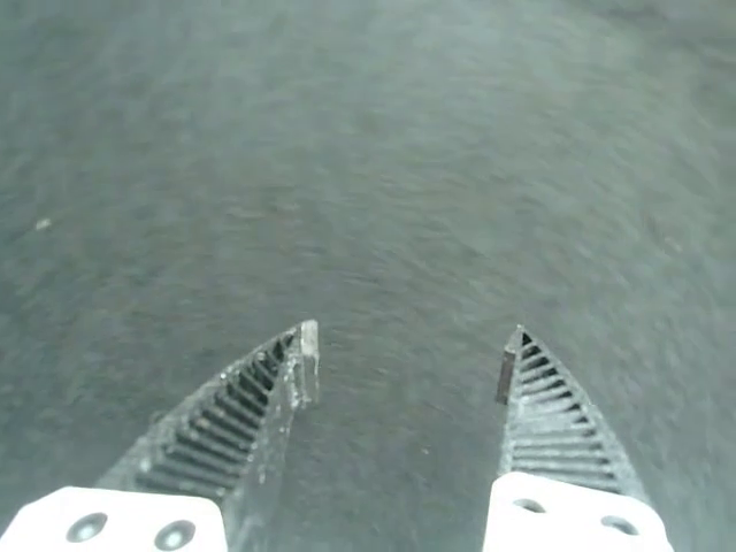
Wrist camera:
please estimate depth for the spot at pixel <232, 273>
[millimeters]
164

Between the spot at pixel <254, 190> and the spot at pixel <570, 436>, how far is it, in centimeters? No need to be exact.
12

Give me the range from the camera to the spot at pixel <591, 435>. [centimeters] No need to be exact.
9

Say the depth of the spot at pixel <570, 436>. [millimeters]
89

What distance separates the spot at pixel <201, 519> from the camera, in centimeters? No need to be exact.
7

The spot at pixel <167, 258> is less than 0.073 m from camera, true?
no

